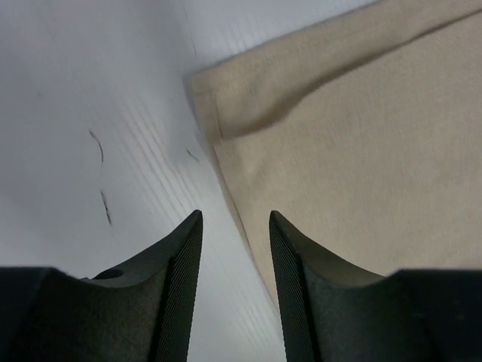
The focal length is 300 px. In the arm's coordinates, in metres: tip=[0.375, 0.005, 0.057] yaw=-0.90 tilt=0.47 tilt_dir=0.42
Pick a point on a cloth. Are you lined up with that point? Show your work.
Cloth: pixel (342, 126)
Where the gripper would land: (227, 183)
Offset right in the image ≈ 0.072 m
Offset up in the image ≈ 0.036 m
Image right, in the arm's axes = (cos(yaw), sin(yaw)) = (cos(-0.90), sin(-0.90)) = (0.622, -0.783)
Image up, in the arm's axes = (-sin(yaw), cos(yaw)) = (0.783, 0.622)
Move = offset right × image right + offset up × image up = 0.072 × (0.622, -0.783) + 0.036 × (0.783, 0.622) = (0.073, -0.034) m
Target = tip + move = (0.375, 0.005) + (0.073, -0.034) = (0.448, -0.029) m
Length of the move = √(0.073² + (-0.034)²) = 0.081 m
Lined up (within 0.02 m)? 0.081 ≥ 0.02, so no
